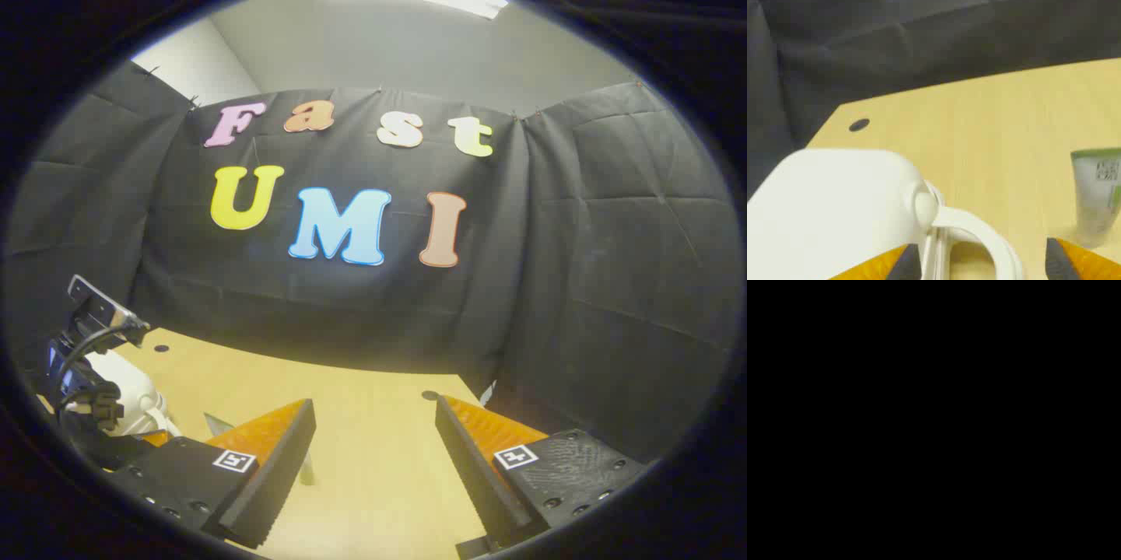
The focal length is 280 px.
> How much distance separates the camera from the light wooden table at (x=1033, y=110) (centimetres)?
54.9cm.
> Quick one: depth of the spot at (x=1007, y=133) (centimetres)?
51.0cm.
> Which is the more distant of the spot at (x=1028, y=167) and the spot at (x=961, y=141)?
The spot at (x=961, y=141).
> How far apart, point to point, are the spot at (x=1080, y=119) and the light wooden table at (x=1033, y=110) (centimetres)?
10.7cm.
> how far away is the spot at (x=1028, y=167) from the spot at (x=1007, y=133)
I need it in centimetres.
11.2cm.
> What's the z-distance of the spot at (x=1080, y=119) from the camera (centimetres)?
47.7cm.
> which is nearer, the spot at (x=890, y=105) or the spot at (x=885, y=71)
The spot at (x=890, y=105).
